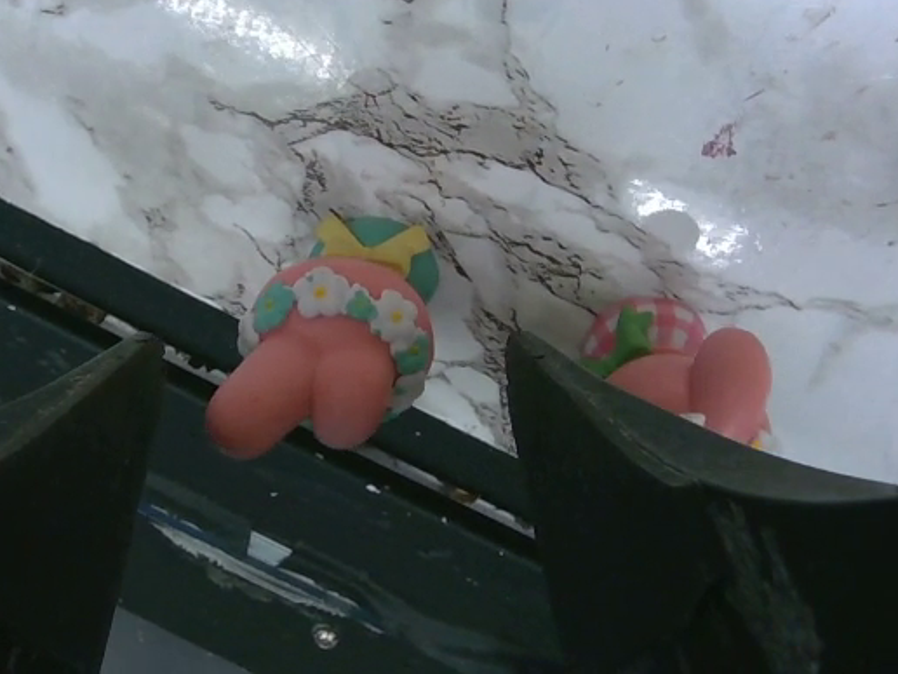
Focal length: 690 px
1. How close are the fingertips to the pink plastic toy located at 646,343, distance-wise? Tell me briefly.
Close to 7.8cm.
